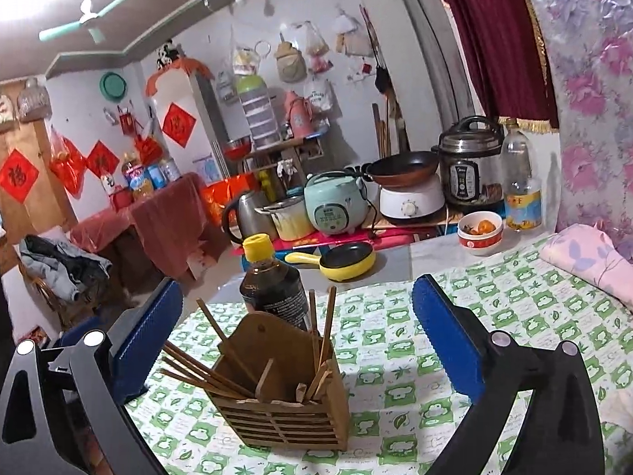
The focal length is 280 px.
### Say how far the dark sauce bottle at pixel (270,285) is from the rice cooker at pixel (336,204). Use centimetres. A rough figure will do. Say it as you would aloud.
sixty-five centimetres

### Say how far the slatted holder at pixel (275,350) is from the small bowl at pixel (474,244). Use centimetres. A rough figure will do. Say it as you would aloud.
fifty-one centimetres

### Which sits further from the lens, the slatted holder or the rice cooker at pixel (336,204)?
the rice cooker

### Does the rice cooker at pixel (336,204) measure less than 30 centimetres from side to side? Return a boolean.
true

